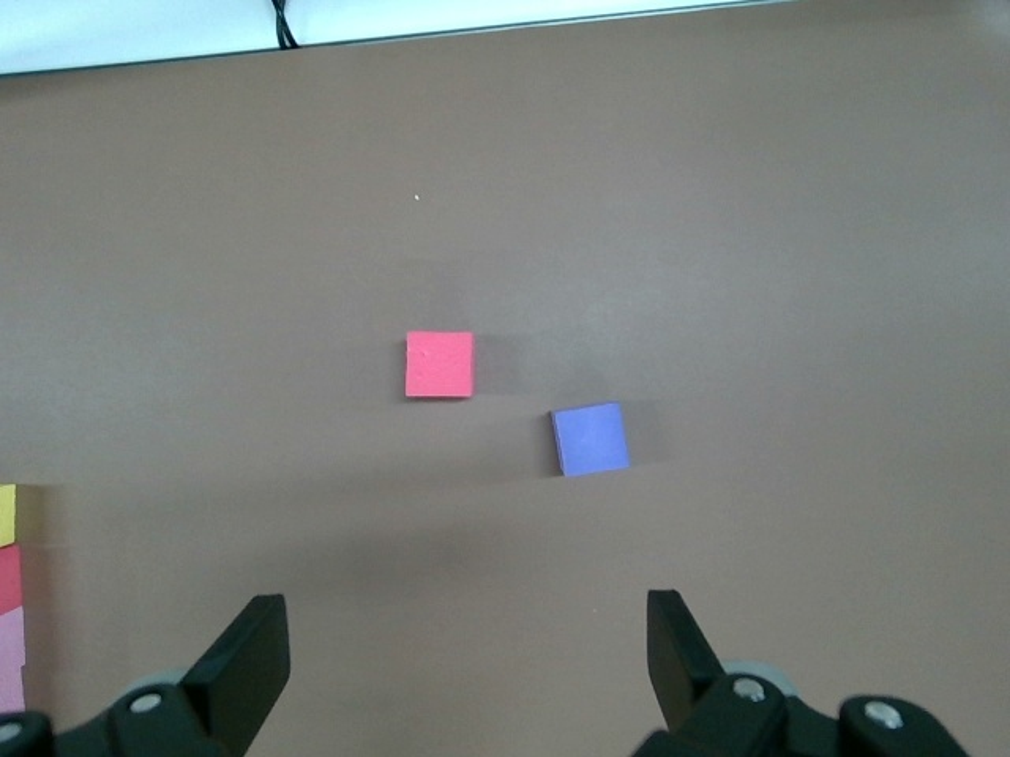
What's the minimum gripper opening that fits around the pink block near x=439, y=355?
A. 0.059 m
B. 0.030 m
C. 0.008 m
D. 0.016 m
A
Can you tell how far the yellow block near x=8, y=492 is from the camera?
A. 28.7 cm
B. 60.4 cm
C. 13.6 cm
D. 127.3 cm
B
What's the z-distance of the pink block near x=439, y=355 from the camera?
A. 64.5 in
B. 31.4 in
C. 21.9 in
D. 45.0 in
C
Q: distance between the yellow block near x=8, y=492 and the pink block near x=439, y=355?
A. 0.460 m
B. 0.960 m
A
